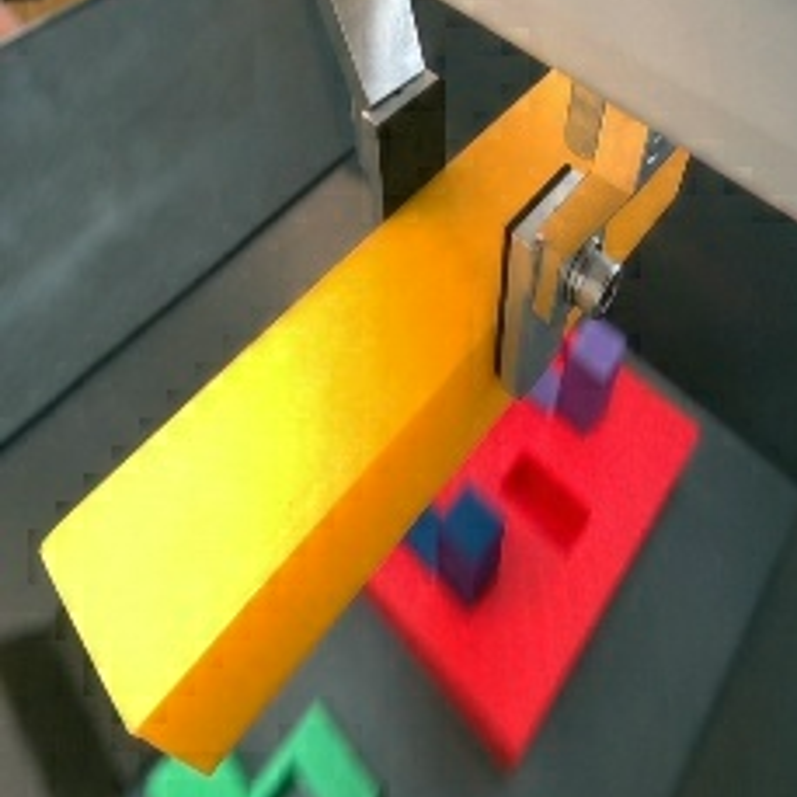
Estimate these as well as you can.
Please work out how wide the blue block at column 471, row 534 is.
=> 0.04 metres
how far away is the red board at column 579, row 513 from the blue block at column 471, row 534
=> 0.12 metres
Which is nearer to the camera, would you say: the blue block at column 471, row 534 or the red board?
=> the blue block
